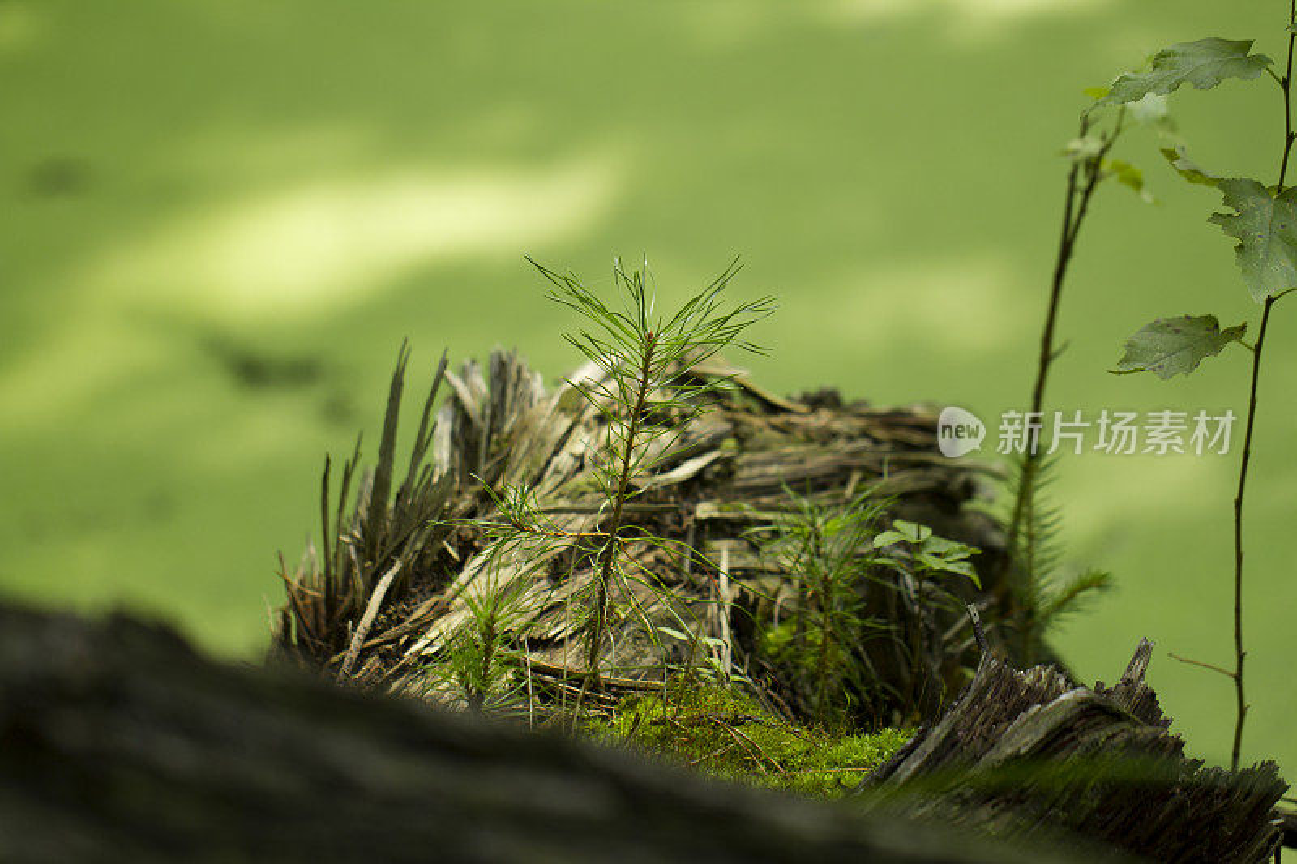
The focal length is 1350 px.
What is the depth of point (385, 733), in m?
0.323
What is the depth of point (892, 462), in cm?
85.7
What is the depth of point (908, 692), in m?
0.673
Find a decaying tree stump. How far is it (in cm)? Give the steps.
Pixel: (722, 587)
Edge pixels: (349, 466), (1281, 790)
Span in the image = √((1281 − 349)² + (790 − 466)²) = 987 px
Physical span ≈ 50.0 cm
Depth = focal length × physical span ÷ span in the image = 1350 × 50.0 ÷ 987 = 68.4 cm
